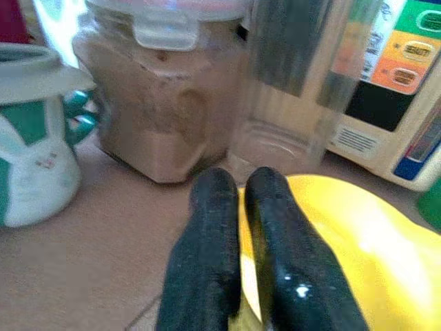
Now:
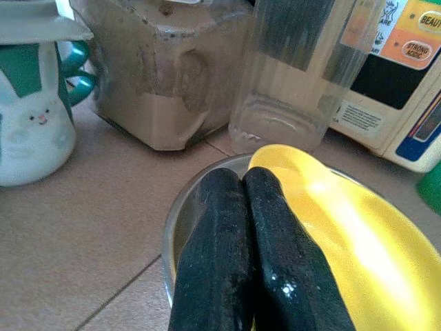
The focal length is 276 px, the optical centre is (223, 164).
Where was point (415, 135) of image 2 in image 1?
[409, 155]
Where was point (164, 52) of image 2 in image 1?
[162, 93]
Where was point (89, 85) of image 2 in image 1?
[92, 123]
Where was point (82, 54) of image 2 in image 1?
[85, 95]
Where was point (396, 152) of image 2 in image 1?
[393, 172]
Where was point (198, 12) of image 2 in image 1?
[192, 56]
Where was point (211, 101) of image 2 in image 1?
[210, 132]
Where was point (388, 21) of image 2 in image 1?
[375, 51]
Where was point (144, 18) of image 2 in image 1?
[142, 65]
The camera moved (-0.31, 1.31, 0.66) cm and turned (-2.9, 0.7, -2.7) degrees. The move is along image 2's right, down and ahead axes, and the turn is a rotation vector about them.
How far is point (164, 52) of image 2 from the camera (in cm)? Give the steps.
In image 1: (162, 93)
Lens distortion: small
Without the rotation = (162, 93) rotated by (2.9, -0.7, 2.7) degrees = (161, 75)
Parallax in y = 75 - 52 = 23 px
Pixels from centre = 75 - 164 = -89 px
Depth = (focal length * move down - pixels from centre * move ahead) / parallax = (276 * 1.31 - (-89) * 0.66) / 23 = (361.56 - (-58.74)) / 23 = 420.3 / 23 = 18.3 cm
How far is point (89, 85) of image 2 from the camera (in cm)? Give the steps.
In image 1: (92, 123)
Lens distortion: small
Without the rotation = (92, 123) rotated by (2.9, -0.7, 2.7) degrees = (89, 102)
Parallax in y = 102 - 85 = 17 px
Pixels from centre = 102 - 164 = -62 px
Depth = (focal length * move down - pixels from centre * move ahead) / parallax = (276 * 1.31 - (-62) * 0.66) / 17 = (361.56 - (-40.92)) / 17 = 402.48 / 17 = 23.7 cm
